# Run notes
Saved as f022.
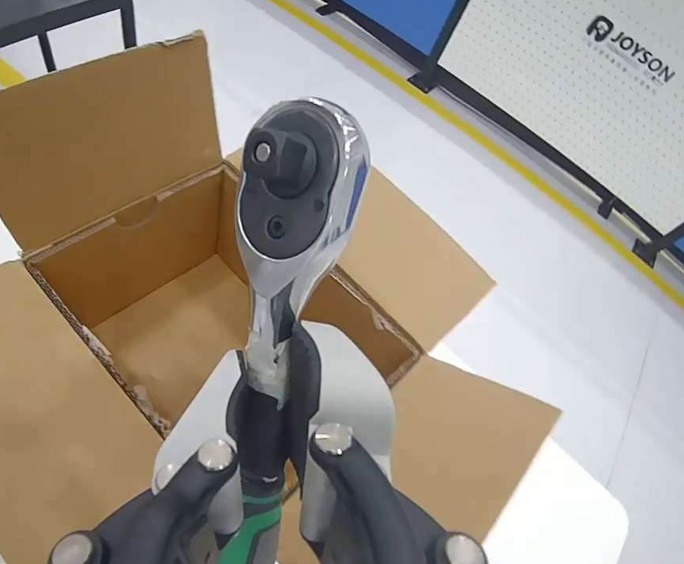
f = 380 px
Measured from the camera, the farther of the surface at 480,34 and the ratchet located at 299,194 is the surface at 480,34.
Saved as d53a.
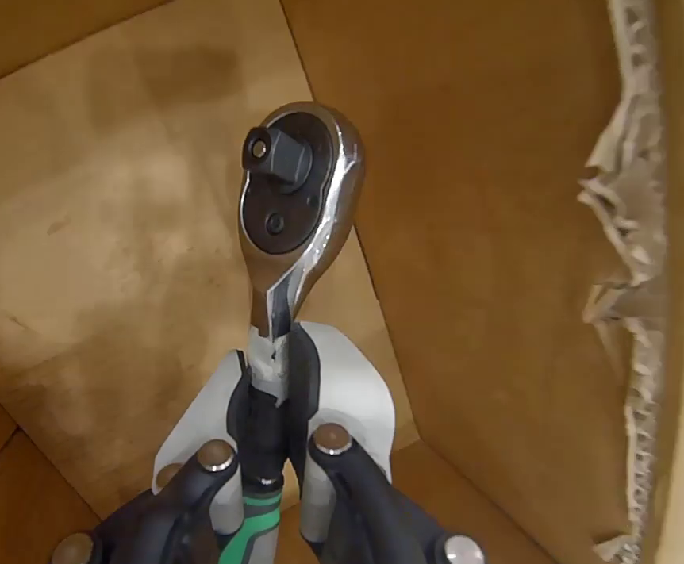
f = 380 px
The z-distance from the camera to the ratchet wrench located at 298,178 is 0.096 m.
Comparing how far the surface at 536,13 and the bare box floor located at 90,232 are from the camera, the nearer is the surface at 536,13.
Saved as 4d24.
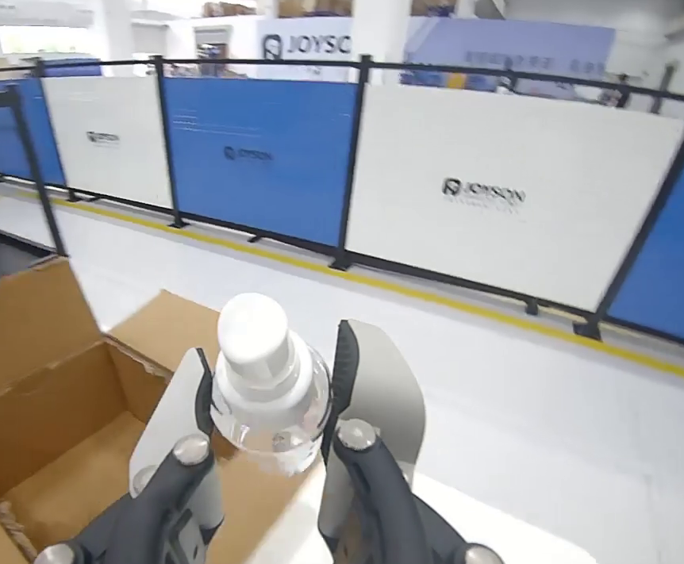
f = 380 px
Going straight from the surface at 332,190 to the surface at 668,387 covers 1.994 m.
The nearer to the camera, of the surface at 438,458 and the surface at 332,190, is the surface at 438,458.
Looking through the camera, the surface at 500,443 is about 1.411 m away.
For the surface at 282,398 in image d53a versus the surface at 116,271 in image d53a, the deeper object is the surface at 116,271 in image d53a.
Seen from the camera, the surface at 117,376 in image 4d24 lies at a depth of 0.536 m.
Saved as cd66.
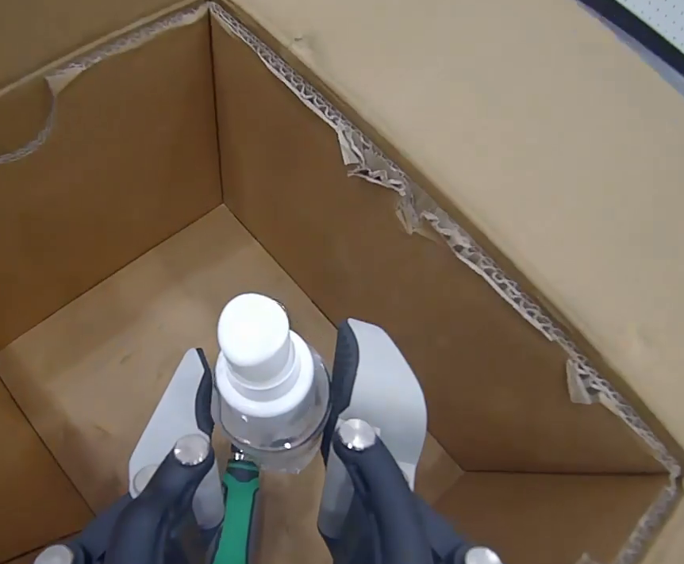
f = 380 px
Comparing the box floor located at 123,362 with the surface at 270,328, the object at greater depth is the box floor located at 123,362.
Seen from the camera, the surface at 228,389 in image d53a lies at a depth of 0.099 m.
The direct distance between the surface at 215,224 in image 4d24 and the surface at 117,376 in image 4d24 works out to 2.559 m.
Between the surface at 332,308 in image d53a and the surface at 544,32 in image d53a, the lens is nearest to the surface at 544,32 in image d53a.
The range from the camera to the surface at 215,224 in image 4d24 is 2.946 m.
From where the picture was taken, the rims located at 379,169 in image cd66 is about 0.178 m away.
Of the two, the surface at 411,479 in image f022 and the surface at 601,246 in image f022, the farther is the surface at 601,246 in image f022.
